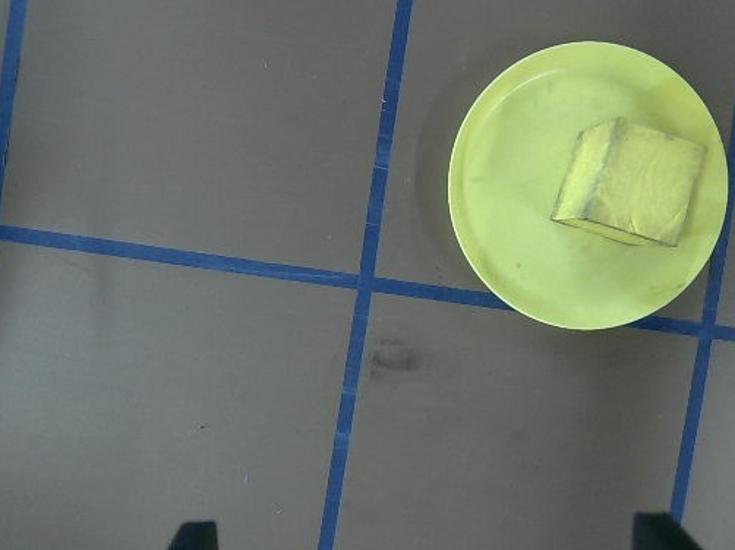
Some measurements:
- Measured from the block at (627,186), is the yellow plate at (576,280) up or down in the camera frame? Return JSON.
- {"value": "down"}
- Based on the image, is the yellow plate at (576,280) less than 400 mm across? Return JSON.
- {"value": true}
